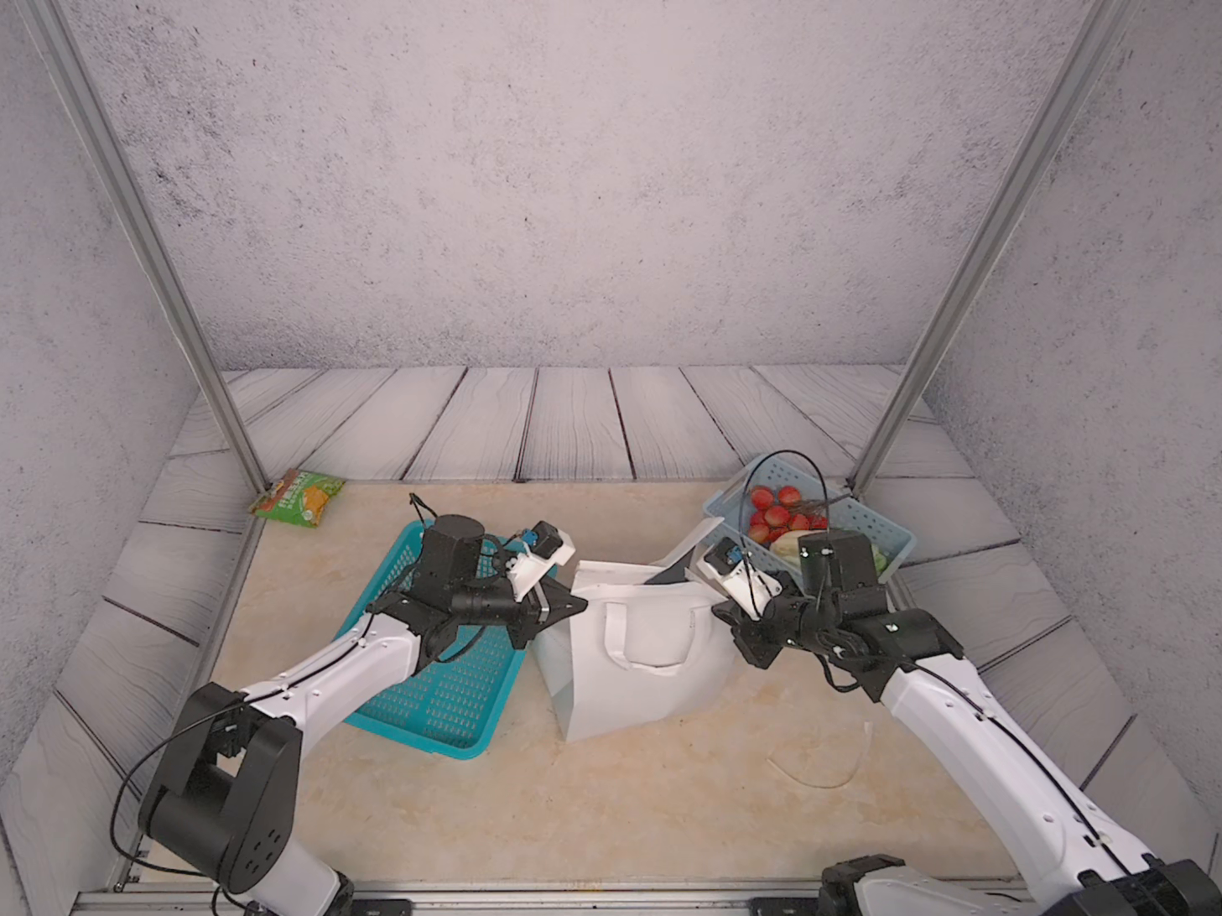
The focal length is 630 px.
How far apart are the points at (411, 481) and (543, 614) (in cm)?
63.9
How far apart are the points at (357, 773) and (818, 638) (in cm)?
62.4
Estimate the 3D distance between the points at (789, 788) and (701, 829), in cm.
13.8
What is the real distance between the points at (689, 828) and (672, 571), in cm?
34.7
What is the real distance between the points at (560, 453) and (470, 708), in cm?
52.4
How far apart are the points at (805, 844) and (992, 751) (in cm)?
42.4
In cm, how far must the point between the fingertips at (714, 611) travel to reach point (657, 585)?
8.5
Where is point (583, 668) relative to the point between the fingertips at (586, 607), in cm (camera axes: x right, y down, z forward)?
-0.2, 8.2, 2.4
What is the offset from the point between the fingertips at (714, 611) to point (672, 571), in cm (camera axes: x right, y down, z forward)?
-6.1, -5.2, -3.3
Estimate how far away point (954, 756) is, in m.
0.49
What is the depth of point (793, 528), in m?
1.11
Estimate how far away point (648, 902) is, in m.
0.78
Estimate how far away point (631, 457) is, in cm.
123.3
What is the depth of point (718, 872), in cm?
79.6
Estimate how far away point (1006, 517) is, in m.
0.90
